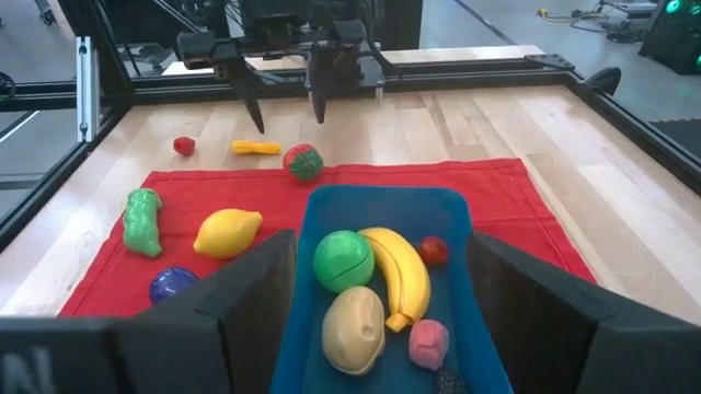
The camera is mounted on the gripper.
Gripper direction (vertical, image) to get closer to the banana: down.
From the camera's view, the hand is located, with respect to the green ball, on the right.
For the green ball at x=344, y=256 to end up where the banana at x=398, y=258 is, the camera-frame move is 42 millimetres right, 4 millimetres down and 13 millimetres forward.
